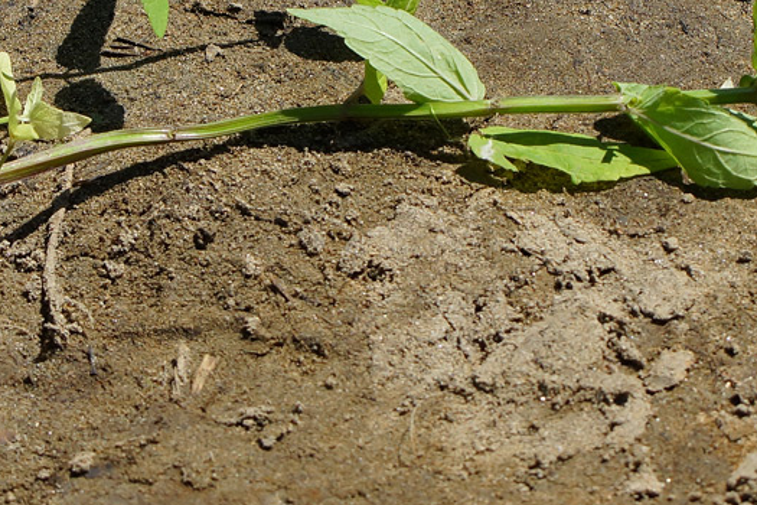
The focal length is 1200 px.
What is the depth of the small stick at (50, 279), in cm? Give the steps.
Endpoints: (64, 166), (64, 347)
Actual span: about 30.9 cm
Apparent span = 347 - 166 = 181 px
Depth = focal length * actual span / apparent span = 1200 * 30.9 / 181 = 204.9 cm
